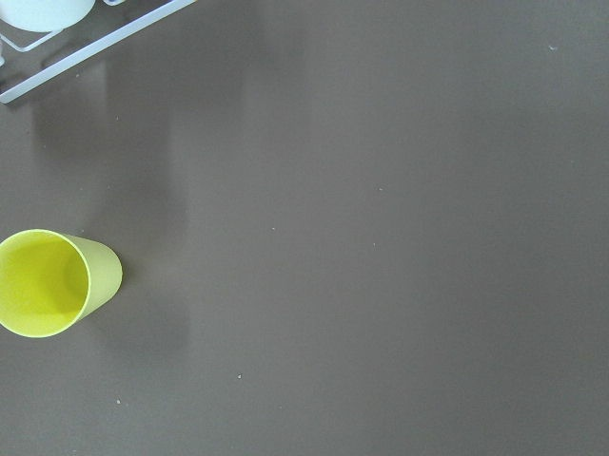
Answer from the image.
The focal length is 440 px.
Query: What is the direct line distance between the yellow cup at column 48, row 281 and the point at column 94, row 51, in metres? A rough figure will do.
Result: 0.20 m
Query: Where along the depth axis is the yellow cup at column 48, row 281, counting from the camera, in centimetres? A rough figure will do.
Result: 37 cm
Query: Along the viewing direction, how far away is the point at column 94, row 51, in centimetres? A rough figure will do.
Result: 39 cm
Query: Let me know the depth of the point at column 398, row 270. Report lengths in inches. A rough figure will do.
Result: 15 in
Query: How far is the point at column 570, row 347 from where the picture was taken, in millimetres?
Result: 394 mm
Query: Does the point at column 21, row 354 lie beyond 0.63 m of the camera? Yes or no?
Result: no
